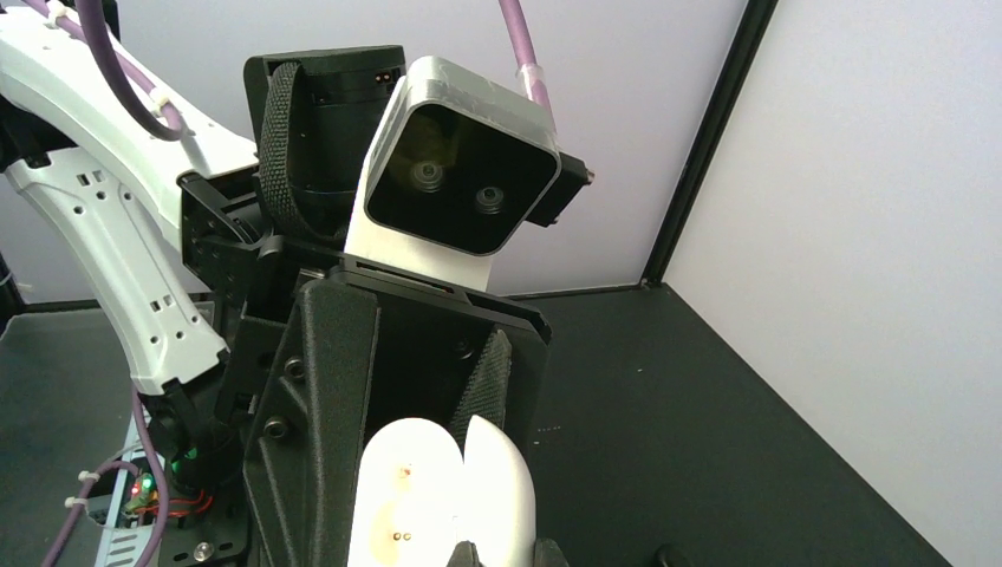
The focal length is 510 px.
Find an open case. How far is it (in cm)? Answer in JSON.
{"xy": [408, 496], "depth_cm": 11.6}
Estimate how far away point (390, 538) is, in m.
0.112
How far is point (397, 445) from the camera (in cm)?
12.1
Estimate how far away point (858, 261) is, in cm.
65.7
